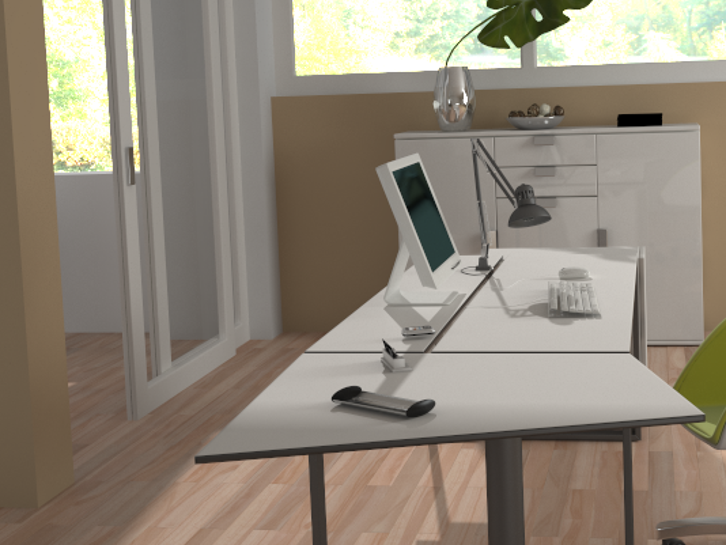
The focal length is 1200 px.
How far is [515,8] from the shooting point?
5.99 meters

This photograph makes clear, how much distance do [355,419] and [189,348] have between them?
11.2 feet

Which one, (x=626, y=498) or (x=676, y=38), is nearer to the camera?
(x=626, y=498)

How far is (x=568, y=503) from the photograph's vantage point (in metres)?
3.82

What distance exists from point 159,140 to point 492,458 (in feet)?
10.4

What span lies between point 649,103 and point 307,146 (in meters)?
1.85

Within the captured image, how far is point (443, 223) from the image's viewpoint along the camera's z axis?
3.79m

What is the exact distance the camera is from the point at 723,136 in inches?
236

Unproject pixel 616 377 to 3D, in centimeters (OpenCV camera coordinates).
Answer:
(55, 23, 259)

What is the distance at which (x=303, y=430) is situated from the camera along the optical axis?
7.65 feet

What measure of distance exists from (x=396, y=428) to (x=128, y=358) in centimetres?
295

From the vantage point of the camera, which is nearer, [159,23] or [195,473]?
[195,473]

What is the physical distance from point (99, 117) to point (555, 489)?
34.5 ft

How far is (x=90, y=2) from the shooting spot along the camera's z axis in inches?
526

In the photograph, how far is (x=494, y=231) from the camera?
5972 mm

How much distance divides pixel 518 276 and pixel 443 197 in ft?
6.86

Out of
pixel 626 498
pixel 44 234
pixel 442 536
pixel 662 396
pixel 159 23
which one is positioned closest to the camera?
pixel 662 396

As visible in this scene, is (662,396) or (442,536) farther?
(442,536)

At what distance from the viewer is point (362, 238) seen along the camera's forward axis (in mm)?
6552

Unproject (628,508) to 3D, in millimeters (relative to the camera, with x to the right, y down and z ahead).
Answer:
(642, 569, 2887)

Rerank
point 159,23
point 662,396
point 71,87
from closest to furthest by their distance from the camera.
point 662,396 → point 159,23 → point 71,87

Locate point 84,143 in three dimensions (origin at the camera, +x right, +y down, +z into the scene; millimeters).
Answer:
(-3079, -1450, 13564)

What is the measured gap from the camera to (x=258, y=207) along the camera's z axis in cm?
646
